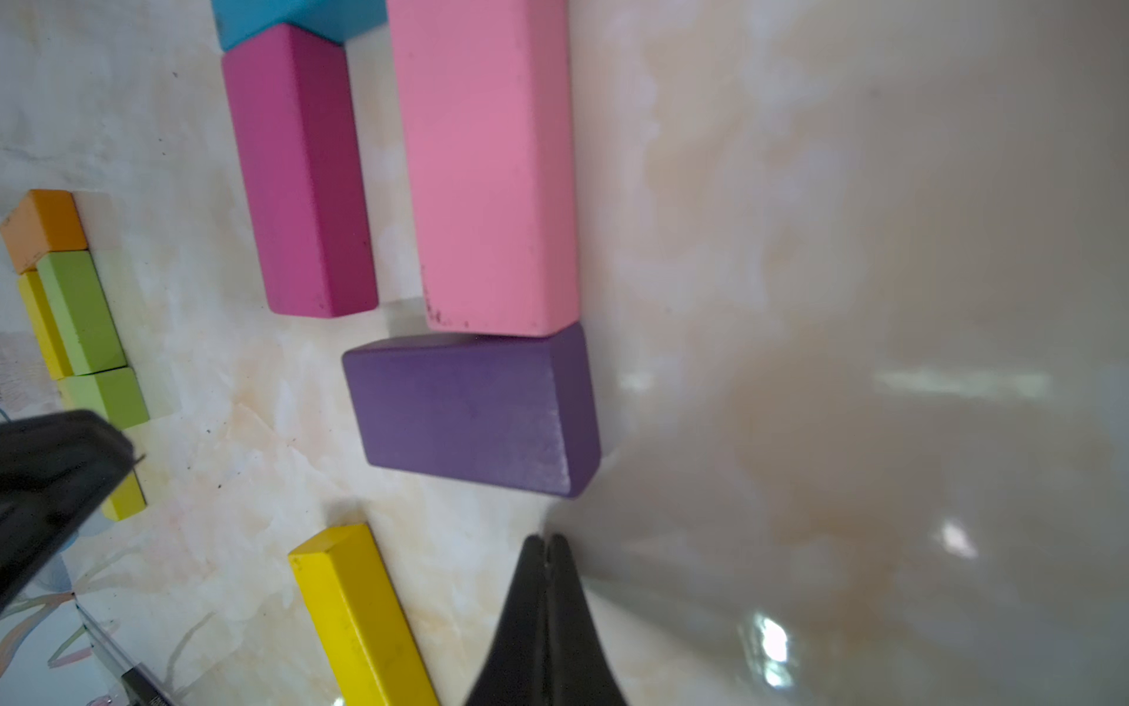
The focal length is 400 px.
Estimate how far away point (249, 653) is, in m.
0.22
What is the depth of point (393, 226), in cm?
10.0
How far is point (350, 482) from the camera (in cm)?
13.5
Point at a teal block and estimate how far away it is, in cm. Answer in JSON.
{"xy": [241, 27], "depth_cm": 9.0}
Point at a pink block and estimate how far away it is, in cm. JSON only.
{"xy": [284, 72], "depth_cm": 8.6}
